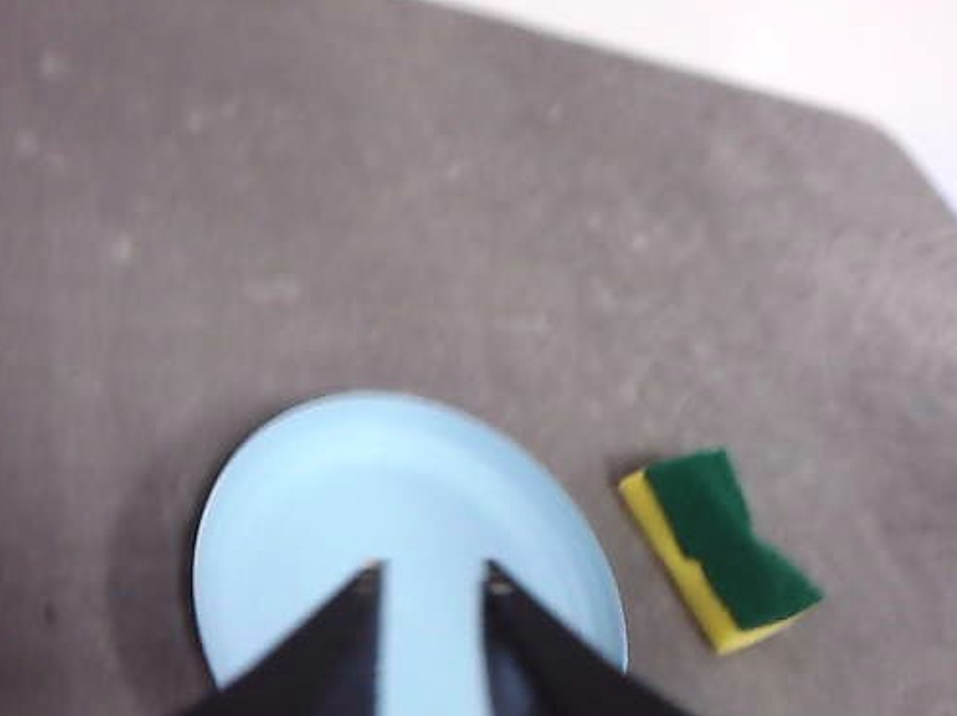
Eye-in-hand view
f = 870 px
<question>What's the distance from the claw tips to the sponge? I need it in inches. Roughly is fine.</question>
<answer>~15 inches</answer>
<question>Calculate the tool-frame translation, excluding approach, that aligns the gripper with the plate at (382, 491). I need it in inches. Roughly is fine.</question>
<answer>left: 1 inch, down: 4 inches</answer>
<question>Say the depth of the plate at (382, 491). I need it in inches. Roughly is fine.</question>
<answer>~17 inches</answer>
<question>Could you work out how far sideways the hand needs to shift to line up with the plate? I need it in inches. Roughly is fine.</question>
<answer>left: 1 inch</answer>
